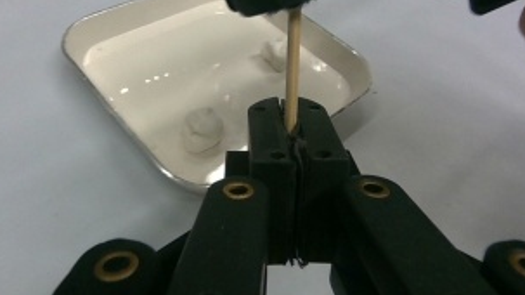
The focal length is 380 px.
Prompt: To land on the tray seen at (x=165, y=51), should the lumpy white marshmallow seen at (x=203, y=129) move up or down on screen?
Options: down | up
Response: up

Prompt: Quick one: the lumpy white marshmallow narrower than 40 millimeters?
Options: Yes | No
Response: Yes

Prompt: which way must the tray seen at (x=165, y=51) travel sideways to end up centred in the photo?
Options: right | left
Response: right

